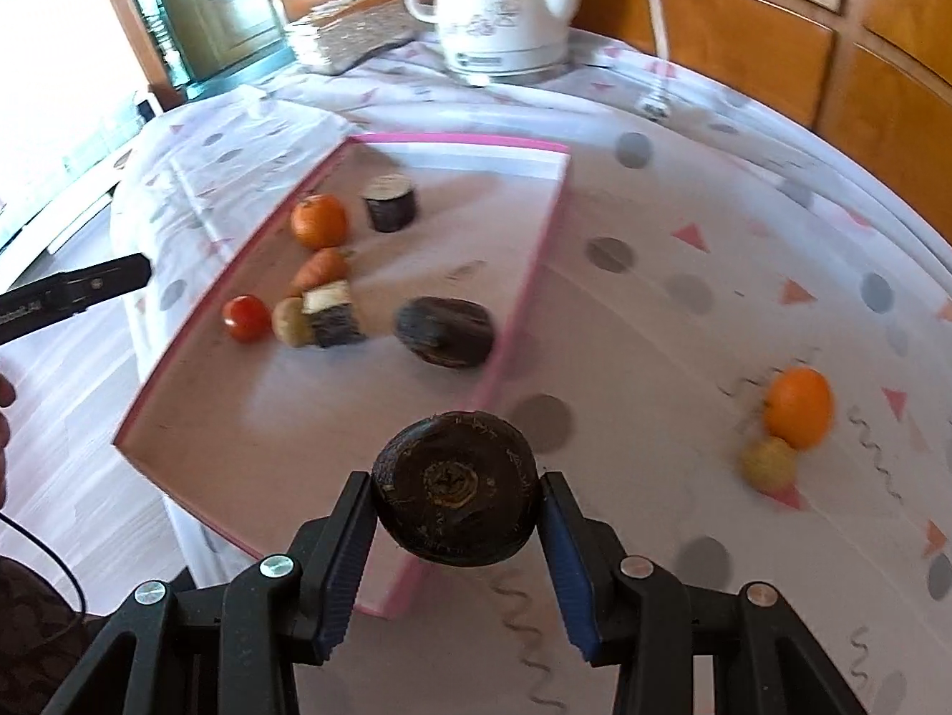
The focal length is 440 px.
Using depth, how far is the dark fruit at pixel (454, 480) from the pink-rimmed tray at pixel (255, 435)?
16 cm
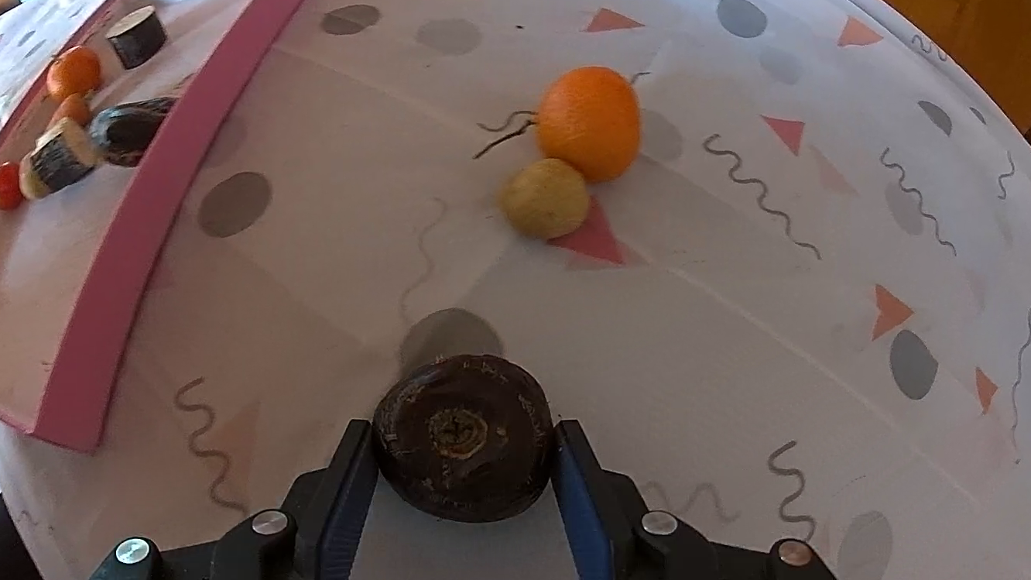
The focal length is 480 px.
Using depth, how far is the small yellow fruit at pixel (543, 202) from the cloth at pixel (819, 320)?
11 cm
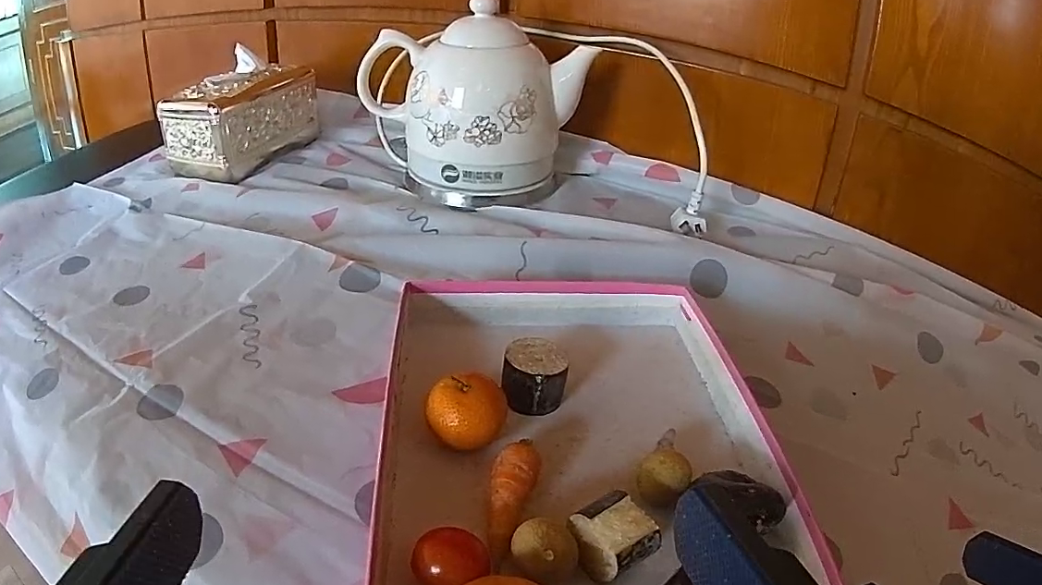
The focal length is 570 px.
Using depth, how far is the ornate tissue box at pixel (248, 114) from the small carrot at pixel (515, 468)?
50 cm
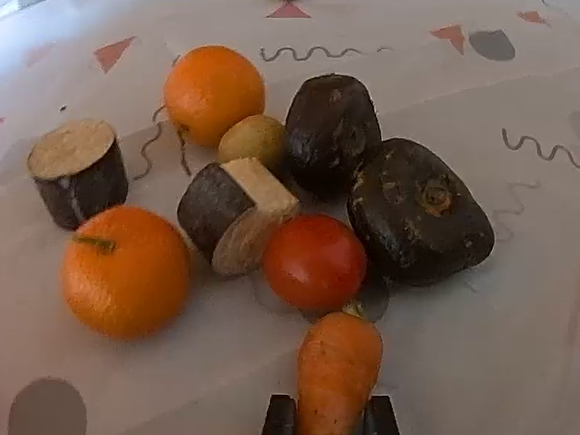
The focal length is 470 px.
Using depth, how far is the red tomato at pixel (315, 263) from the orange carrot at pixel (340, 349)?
3 cm
